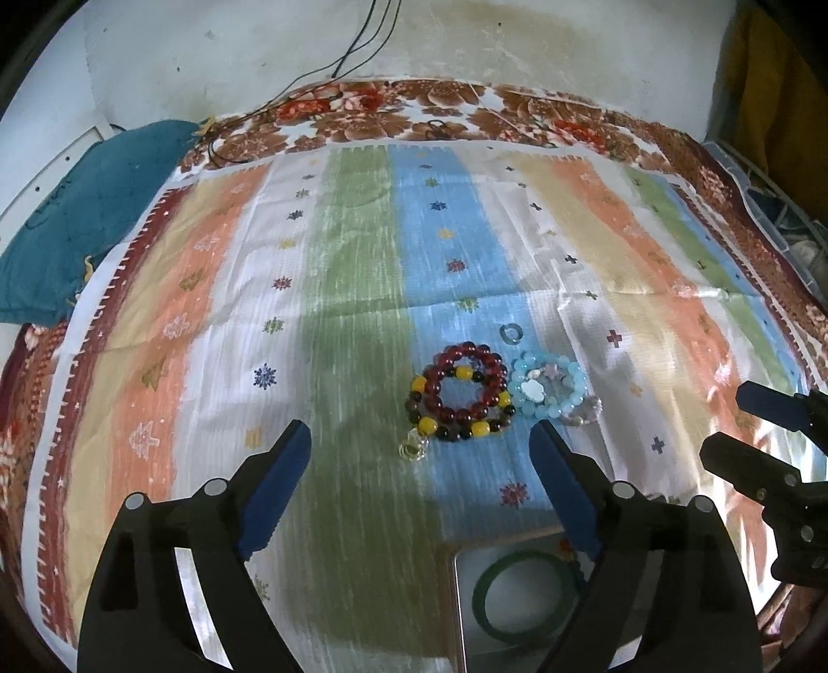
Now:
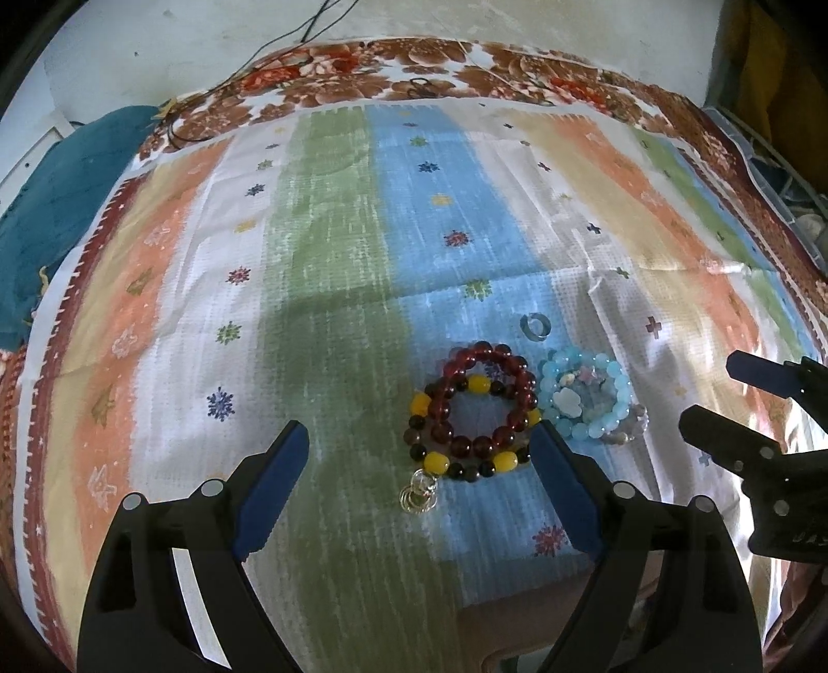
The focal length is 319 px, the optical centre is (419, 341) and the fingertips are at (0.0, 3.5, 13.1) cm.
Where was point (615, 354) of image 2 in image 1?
[576, 357]
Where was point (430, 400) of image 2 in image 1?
[426, 381]
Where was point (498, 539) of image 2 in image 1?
[472, 487]
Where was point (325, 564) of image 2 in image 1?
[336, 495]
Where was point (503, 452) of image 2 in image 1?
[479, 421]
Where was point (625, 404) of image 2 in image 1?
[580, 393]
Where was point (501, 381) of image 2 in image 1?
[482, 372]
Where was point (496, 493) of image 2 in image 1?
[471, 452]
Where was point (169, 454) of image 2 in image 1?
[215, 413]
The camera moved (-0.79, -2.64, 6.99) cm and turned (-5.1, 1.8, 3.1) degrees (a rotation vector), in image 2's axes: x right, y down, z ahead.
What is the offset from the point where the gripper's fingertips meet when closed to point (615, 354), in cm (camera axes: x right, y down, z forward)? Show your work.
Same point in image 1: (576, 357)
Lens distortion: too large to triangulate
Depth by eye ≈ 20.3 cm
Right of the camera ≈ 14.4 cm
Down from the camera ≈ 0.9 cm
From the fingertips = (right, down, depth) - fingertips = (14.4, 0.9, 20.3) - (0.0, 3.5, 13.1) = (14.4, -2.6, 7.2) cm
Would closing now pinch that exact spot? no
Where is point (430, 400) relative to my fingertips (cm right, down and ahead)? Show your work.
Same point in image 1: (426, 381)
Lens distortion: small
With the camera's turn undone = (426, 381) rotated by (5.1, -1.8, -3.1) degrees = (417, 352)
Disparity in y = 352 - 400 = -48 px
Pixels from centre = 352 - 341 = 11 px
Depth = (focal length × move down - pixels from centre × move ahead) / disparity = (319 × (-2.64) - 11 × 6.99) / (-48) = (-842.16 - 76.89) / (-48) = -919.05 / (-48) = 19.1 cm
Right of the camera = (x - centre x) × depth / focal length = (430 - 419) × 19.1 / 319 = 0.7 cm
Down from the camera = (y - centre y) × depth / focal length = (400 - 341) × 19.1 / 319 = 3.5 cm
From the fingertips = (right, down, depth) - fingertips = (0.7, 3.5, 19.1) - (0.0, 3.5, 13.1) = (0.7, 0.0, 6.0) cm
Would closing now pinch that exact spot? no
